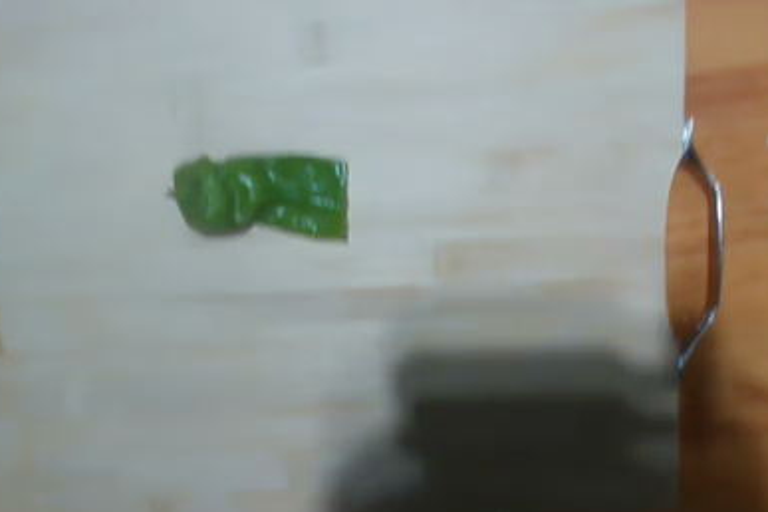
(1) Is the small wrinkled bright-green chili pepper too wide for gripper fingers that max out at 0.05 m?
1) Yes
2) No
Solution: 2) No
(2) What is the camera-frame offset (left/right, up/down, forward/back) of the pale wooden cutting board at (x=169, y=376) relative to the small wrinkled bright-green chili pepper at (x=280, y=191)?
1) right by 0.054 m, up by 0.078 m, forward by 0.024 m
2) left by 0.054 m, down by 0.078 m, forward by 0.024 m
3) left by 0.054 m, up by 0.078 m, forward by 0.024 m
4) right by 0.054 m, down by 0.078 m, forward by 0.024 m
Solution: 2) left by 0.054 m, down by 0.078 m, forward by 0.024 m
